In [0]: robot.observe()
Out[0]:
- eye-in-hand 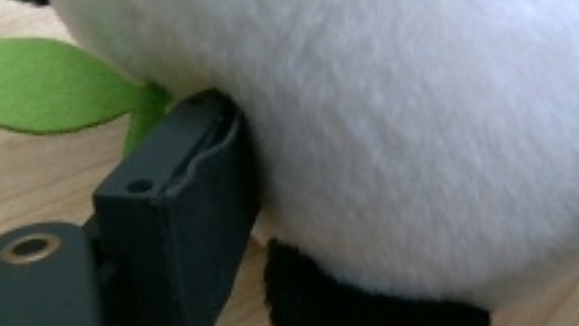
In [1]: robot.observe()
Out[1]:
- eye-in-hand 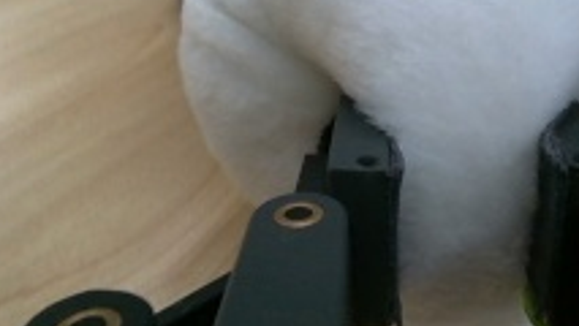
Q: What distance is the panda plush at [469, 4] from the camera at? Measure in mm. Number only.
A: 82
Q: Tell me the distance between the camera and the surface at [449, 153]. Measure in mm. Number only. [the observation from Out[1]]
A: 88
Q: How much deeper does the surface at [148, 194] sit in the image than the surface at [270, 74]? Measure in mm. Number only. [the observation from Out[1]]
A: 95
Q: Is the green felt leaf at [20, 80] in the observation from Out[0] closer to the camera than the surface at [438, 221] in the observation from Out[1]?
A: no
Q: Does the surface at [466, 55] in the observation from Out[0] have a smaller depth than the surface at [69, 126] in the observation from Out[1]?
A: yes
